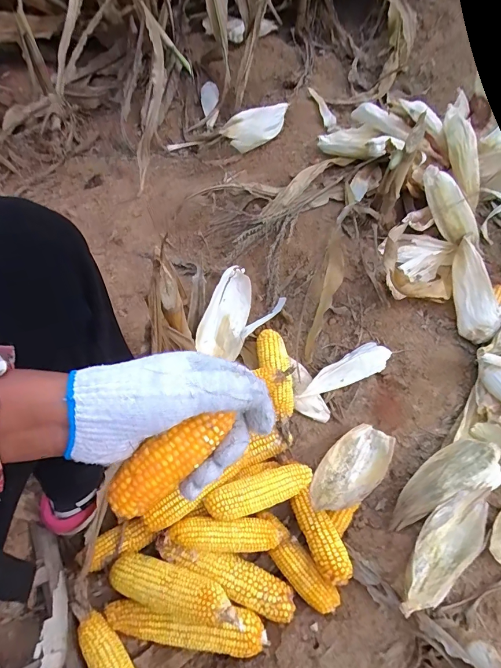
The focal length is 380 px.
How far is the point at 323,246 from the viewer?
755mm

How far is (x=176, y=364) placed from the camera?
259mm

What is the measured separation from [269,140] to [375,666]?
103.4 centimetres

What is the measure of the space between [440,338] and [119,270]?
650 mm

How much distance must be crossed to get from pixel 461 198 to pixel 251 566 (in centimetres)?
80.1

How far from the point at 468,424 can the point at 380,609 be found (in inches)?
13.50

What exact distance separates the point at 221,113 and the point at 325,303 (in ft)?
2.13

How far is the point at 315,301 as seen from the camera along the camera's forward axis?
739 mm

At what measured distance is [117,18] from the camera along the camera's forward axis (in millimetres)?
940

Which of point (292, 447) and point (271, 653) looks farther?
point (292, 447)

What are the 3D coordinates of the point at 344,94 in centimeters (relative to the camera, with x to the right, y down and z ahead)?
(27.9, -71.0, 112.7)

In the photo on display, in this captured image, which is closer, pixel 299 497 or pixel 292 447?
pixel 299 497

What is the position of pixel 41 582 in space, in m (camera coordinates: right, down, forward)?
(-0.300, 0.358, 0.546)

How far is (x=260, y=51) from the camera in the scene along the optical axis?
1.07 m

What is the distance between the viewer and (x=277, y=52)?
3.687 feet

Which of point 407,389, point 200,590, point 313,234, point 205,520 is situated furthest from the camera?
point 313,234

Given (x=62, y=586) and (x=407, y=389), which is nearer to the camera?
(x=62, y=586)

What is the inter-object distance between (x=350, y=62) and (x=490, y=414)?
115.6 cm

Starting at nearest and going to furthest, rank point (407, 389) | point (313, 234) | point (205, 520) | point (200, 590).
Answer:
point (200, 590) < point (205, 520) < point (407, 389) < point (313, 234)

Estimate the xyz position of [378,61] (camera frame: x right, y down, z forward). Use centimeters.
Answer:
(40.8, -87.1, 121.4)

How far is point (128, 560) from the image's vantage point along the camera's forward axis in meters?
0.55

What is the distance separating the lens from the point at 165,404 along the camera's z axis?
237 millimetres

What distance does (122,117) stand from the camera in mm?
961
